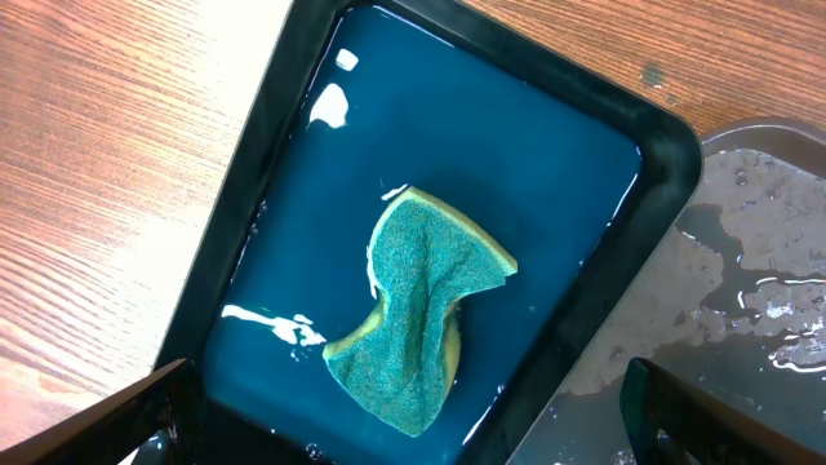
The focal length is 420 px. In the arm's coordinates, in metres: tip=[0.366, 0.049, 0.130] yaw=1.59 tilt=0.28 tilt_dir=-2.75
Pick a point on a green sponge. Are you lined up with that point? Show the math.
Green sponge: at (436, 260)
Spot straight below the gripper: (436, 261)
Error right in the picture ≈ 0.000 m
Error up in the picture ≈ 0.000 m
Picture right, in the arm's axes = (cos(yaw), sin(yaw)) = (cos(1.59), sin(1.59)) = (-0.019, 1.000)
Picture up, in the arm's axes = (-sin(yaw), cos(yaw)) = (-1.000, -0.019)
Move = error right × picture right + error up × picture up = 0.000 × (-0.019, 1.000) + 0.000 × (-1.000, -0.019) = (0.000, 0.000) m
Target = tip + move = (0.366, 0.049) + (0.000, 0.000) = (0.366, 0.049) m
Distance to move = √(0.000² + 0.000²) = 0.000 m
Lined up (within 0.02 m)? 0.000 < 0.02, so yes
